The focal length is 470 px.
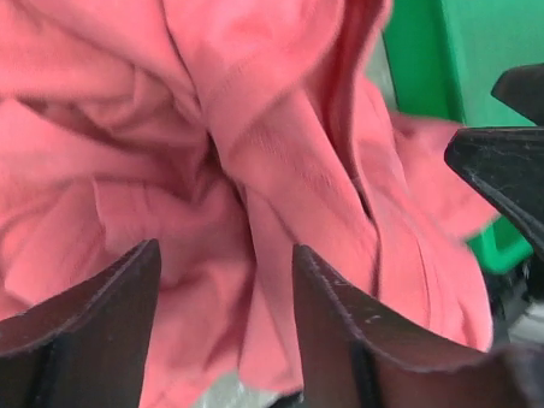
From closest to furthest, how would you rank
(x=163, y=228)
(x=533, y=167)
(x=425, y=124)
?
(x=533, y=167) → (x=163, y=228) → (x=425, y=124)

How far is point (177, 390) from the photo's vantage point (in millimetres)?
266

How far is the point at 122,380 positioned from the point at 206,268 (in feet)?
0.362

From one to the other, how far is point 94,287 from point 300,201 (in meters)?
0.088

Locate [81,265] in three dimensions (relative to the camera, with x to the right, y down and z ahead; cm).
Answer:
(-7.0, 2.2, 16.9)

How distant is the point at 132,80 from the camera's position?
0.572 ft

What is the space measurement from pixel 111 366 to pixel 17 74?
0.102 m

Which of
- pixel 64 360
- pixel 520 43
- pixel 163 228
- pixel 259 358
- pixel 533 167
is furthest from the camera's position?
pixel 520 43

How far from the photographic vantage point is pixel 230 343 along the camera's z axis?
0.715 ft

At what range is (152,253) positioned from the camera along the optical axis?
0.135 m

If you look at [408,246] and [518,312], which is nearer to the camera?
[408,246]

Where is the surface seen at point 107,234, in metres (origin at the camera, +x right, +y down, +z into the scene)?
(-0.060, 0.011, 0.170)

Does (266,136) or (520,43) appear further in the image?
(520,43)

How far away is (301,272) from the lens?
0.123 m

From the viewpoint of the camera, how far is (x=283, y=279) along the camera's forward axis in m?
0.186

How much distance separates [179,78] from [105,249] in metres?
0.070

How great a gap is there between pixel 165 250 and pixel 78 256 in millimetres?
34

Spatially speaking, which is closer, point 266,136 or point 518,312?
point 266,136

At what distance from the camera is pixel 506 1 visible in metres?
0.376

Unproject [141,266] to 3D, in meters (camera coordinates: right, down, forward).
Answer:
(-0.034, 0.016, 0.120)

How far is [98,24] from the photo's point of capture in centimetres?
15.6

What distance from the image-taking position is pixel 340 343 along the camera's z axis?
7.7 centimetres

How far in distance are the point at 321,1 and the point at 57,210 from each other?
0.123 m
